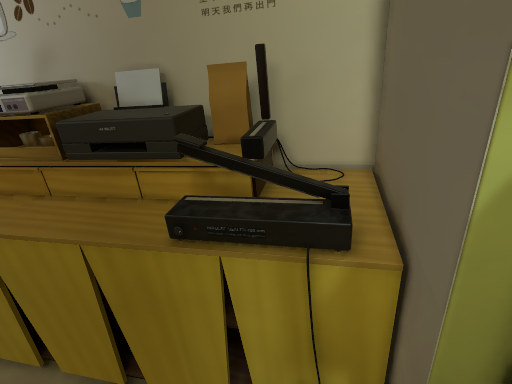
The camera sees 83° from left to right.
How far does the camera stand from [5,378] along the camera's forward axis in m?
1.28

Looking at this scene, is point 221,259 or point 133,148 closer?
point 221,259

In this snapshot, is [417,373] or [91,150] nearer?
[417,373]

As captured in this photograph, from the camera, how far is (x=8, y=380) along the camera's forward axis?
4.167ft

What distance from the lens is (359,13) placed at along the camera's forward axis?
96.4cm

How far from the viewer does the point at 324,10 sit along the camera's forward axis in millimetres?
983

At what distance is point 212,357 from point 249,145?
2.321 feet

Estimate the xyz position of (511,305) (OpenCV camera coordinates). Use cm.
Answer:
(36.2, 16.1, 41.2)

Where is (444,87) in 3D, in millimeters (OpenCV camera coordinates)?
(301, -167, 464)

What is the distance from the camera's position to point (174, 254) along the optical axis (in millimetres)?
800

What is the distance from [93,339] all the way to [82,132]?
2.521 ft

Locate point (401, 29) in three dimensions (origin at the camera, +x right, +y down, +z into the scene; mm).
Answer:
(383, -428, 765)

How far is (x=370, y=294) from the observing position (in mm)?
705

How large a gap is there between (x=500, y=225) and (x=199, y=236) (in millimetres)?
622

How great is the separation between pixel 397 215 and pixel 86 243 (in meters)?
0.88

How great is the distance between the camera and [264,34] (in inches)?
41.57

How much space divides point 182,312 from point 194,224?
323mm

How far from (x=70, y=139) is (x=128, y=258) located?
0.55 m

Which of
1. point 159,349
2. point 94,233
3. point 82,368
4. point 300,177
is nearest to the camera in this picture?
point 300,177

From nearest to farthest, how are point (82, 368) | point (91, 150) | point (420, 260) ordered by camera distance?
point (420, 260), point (91, 150), point (82, 368)

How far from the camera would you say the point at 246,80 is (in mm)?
1073

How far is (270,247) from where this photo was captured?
747 mm

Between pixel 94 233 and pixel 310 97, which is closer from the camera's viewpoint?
pixel 94 233
